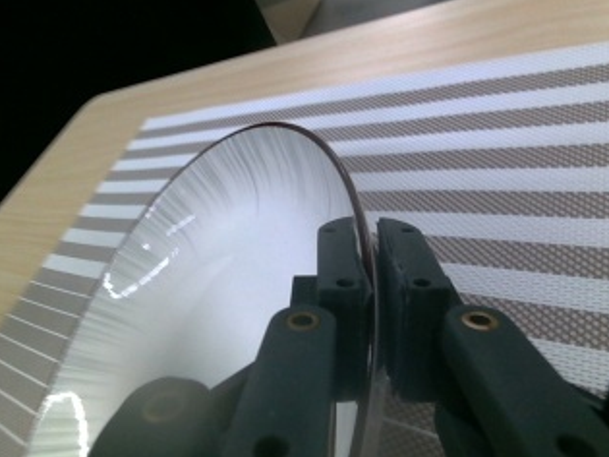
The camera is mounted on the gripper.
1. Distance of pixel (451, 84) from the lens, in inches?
~8.2 inches
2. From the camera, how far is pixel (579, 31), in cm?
~18.6 centimeters
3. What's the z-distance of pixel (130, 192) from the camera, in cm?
~31.4 centimeters
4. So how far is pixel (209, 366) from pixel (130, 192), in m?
~0.182 meters
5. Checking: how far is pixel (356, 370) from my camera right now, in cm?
~7.8 centimeters
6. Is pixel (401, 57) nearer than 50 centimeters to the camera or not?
yep
